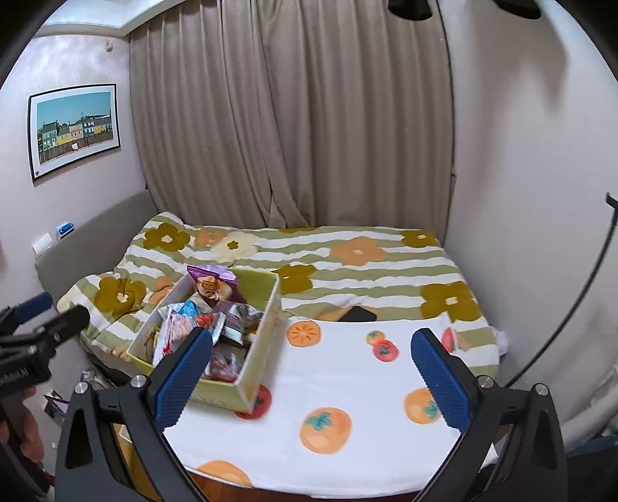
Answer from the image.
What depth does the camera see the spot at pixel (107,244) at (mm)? 1059 millimetres.
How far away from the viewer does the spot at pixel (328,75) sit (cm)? 110.8 centimetres.
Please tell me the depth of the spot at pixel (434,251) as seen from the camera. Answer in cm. 113.3 centimetres.
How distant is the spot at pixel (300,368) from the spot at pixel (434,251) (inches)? 39.2 inches.
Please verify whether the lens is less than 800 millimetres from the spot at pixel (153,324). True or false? True.
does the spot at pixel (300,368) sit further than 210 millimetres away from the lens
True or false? True.
